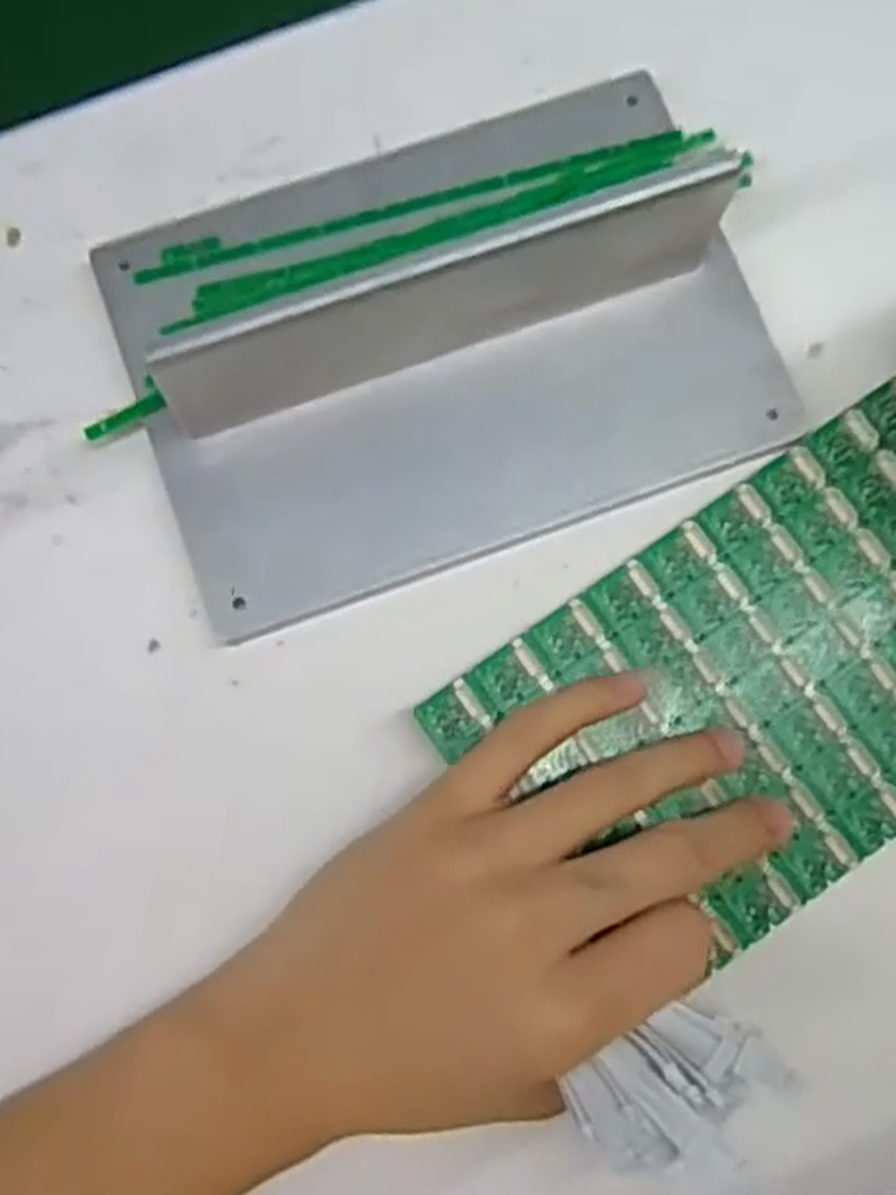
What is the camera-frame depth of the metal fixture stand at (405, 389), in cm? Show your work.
Edges: (127, 372), (750, 166)
Real size parallel to the image plane ≈ 20.3 cm
Size in pixels = √((750 - 127)² + (372 - 166)²) = 656 px
Focal length ≈ 1060 px
Distance = focal length × real size / size in pixels = 1060 × 20.3 / 656 = 32.8 cm
